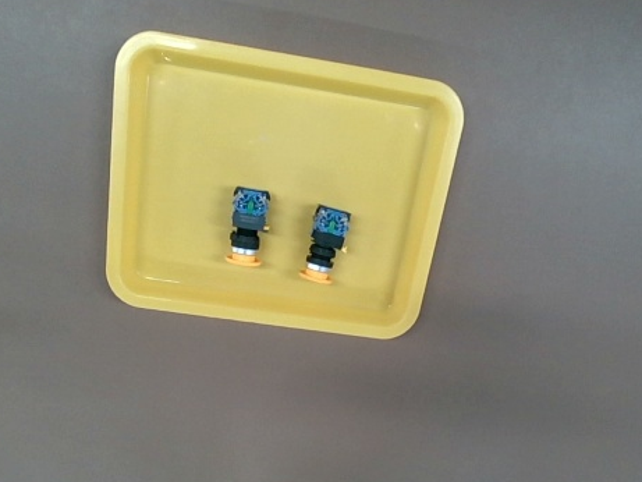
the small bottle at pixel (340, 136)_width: no small bottle in view
lens-to-yellow tray at pixel (266, 110) distance: 54 centimeters
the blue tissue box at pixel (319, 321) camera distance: not found
